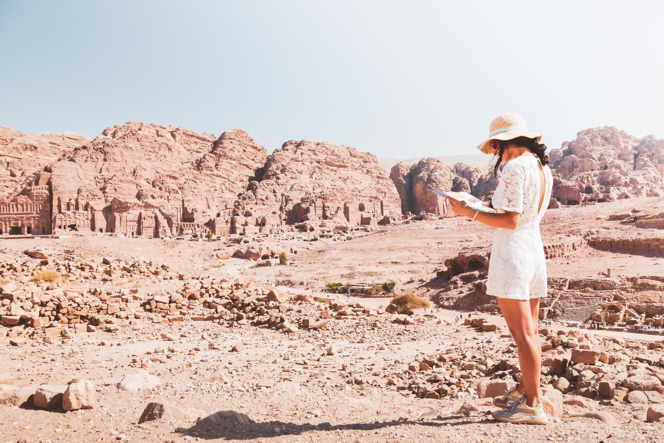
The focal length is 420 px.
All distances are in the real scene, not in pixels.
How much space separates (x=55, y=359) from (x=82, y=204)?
5754cm

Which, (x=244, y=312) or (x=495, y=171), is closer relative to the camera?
(x=495, y=171)

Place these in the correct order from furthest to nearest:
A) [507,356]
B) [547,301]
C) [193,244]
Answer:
[193,244] → [547,301] → [507,356]

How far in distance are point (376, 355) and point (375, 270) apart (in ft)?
86.8

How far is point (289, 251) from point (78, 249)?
23.2m

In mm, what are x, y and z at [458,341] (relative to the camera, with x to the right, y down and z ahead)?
(2455, 2323, 8227)

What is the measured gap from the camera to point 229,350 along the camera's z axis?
7.86 m

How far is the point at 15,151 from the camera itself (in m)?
72.1

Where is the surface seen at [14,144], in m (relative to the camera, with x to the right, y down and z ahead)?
(-54.42, -13.13, 72.56)

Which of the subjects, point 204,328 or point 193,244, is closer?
point 204,328

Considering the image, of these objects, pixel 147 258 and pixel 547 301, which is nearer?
pixel 547 301

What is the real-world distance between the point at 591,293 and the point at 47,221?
61.6m

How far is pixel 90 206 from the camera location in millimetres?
56594

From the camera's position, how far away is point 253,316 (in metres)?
10.6

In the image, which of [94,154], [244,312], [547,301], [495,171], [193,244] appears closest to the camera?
[495,171]

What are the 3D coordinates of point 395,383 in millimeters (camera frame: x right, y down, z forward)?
(786, 2020, 5277)

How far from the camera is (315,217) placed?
70.4 m

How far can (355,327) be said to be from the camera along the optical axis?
9.64 metres

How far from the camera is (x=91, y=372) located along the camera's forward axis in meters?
6.18

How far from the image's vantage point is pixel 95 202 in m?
57.3

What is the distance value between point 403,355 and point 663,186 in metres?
77.2

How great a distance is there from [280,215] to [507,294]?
70.0 m

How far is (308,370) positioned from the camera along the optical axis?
20.8ft
